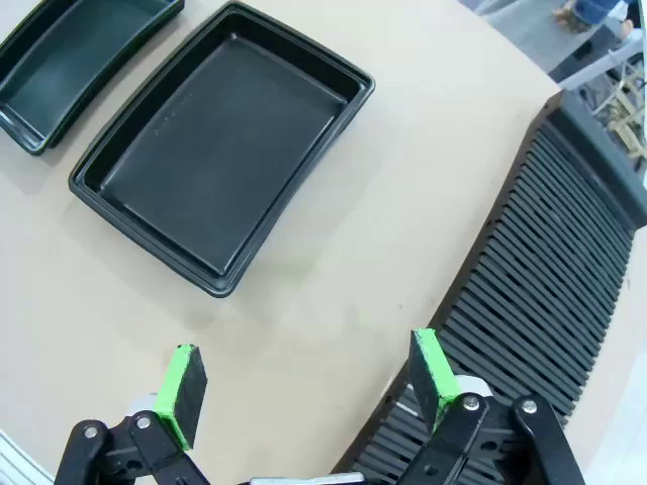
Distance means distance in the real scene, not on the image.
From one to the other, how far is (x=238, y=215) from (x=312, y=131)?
0.08 m

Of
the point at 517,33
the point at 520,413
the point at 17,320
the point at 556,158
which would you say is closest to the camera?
the point at 520,413

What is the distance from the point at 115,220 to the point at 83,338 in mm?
92

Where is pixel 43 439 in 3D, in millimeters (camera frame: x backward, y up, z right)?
(-196, -146, -218)

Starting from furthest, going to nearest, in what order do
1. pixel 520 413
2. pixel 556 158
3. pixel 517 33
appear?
pixel 517 33 > pixel 556 158 > pixel 520 413

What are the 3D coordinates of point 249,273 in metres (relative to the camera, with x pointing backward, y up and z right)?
(-0.245, -0.016, -0.051)

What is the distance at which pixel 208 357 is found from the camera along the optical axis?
0.23 meters

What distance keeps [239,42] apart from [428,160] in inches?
7.20

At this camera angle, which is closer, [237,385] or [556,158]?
[237,385]

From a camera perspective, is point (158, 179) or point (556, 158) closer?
point (158, 179)

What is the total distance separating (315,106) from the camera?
26.7 centimetres

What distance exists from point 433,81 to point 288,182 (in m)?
0.17

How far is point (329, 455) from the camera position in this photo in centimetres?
24.0

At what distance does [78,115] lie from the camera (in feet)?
0.74

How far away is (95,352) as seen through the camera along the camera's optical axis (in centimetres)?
21.6

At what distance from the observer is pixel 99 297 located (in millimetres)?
222

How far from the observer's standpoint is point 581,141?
0.28 m

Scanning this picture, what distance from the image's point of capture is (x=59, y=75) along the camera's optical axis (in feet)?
0.75

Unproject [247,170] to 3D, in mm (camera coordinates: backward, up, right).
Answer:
(-251, 57, -55)

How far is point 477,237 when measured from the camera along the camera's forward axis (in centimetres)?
28.4

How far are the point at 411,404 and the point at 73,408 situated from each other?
247mm

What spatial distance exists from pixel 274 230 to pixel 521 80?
0.31 m

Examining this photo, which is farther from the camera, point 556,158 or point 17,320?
point 556,158
